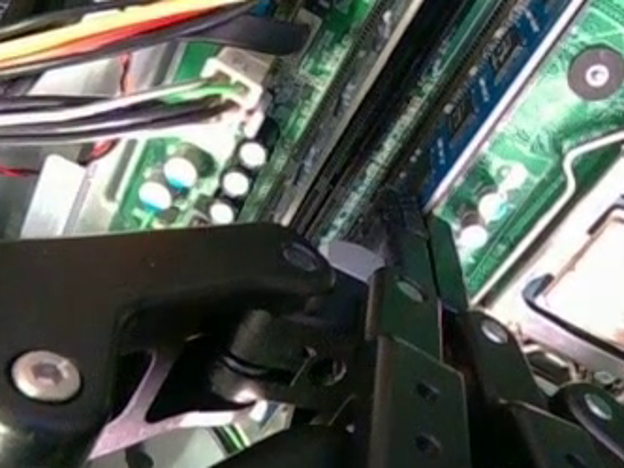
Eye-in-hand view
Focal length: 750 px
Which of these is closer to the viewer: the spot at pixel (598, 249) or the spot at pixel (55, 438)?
spot at pixel (55, 438)
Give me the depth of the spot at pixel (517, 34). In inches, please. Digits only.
5.9
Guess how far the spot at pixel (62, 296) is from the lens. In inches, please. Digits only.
3.5
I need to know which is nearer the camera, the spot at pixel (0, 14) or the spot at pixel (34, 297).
spot at pixel (34, 297)
